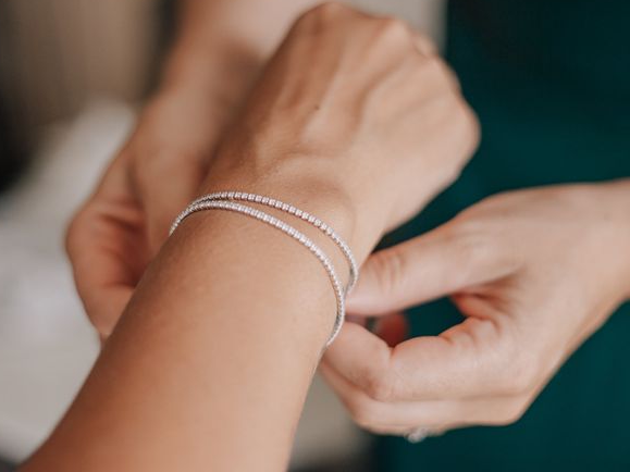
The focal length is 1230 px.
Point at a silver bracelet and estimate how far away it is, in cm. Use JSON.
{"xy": [284, 230], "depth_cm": 37.3}
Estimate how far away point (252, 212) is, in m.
0.376
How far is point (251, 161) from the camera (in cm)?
40.3
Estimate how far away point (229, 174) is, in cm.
40.0
